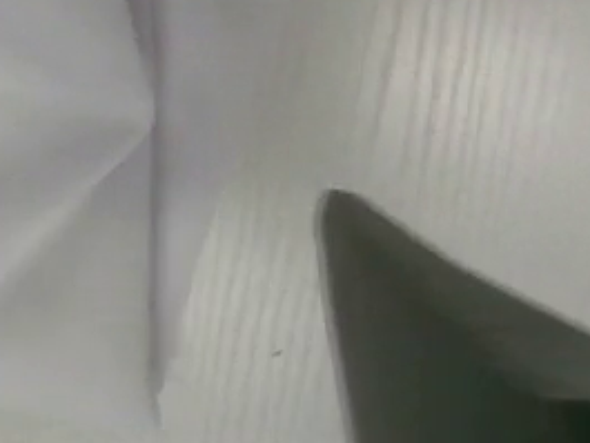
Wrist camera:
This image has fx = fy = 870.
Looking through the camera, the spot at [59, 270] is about three hundred two millimetres away.
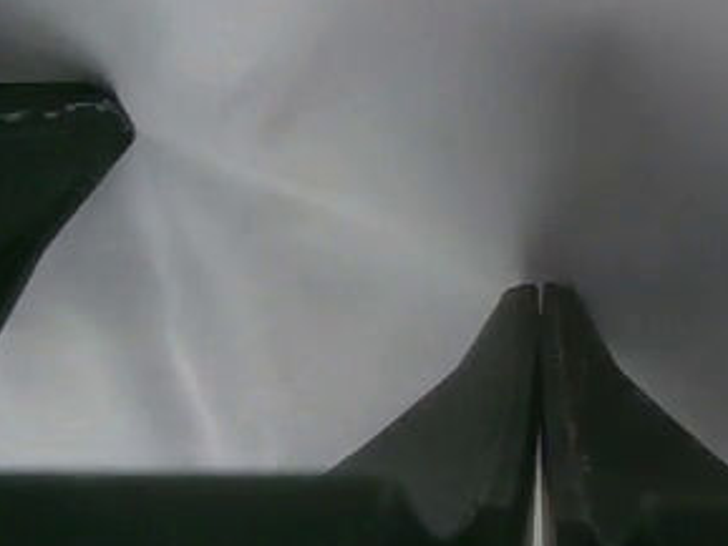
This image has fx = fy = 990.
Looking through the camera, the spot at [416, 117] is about one hundred sixty-eight millimetres away.
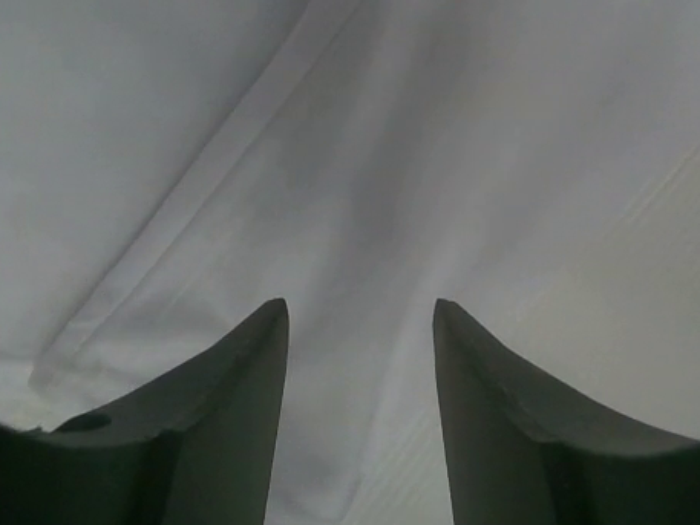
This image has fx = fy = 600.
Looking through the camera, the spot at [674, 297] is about two hundred eight millimetres away.
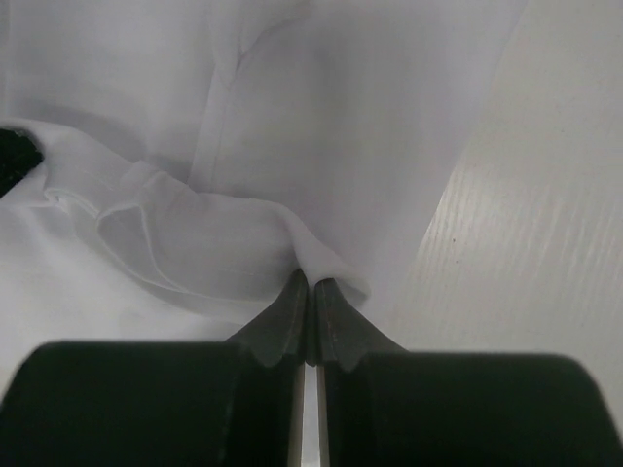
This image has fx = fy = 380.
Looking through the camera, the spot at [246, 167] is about one hundred seventy-six millimetres away.
